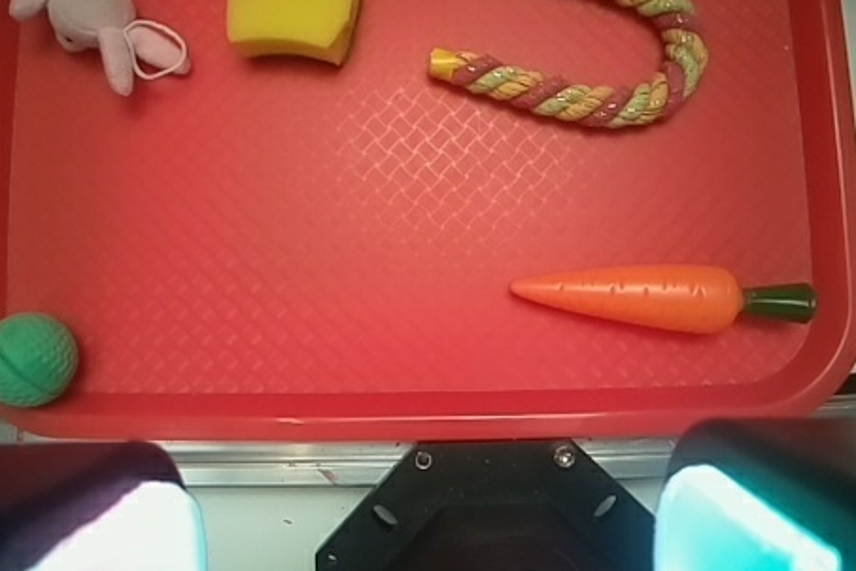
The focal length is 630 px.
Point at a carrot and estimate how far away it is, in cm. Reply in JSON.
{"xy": [650, 297], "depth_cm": 25.9}
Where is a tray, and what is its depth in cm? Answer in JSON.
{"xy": [308, 229], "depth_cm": 28.0}
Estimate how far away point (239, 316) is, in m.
0.277
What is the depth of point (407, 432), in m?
0.259
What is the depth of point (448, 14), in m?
0.287
